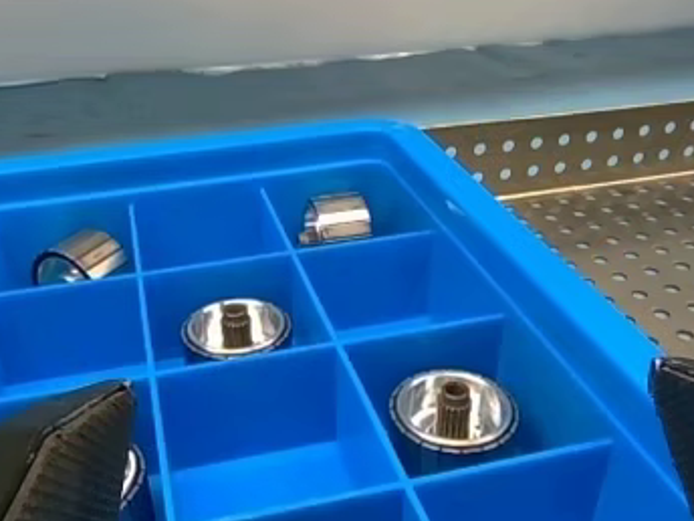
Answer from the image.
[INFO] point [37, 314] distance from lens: 26.5 centimetres
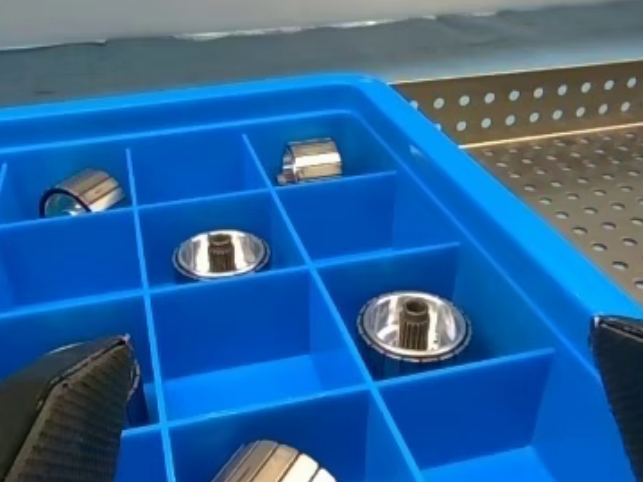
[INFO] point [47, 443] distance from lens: 7.1 centimetres
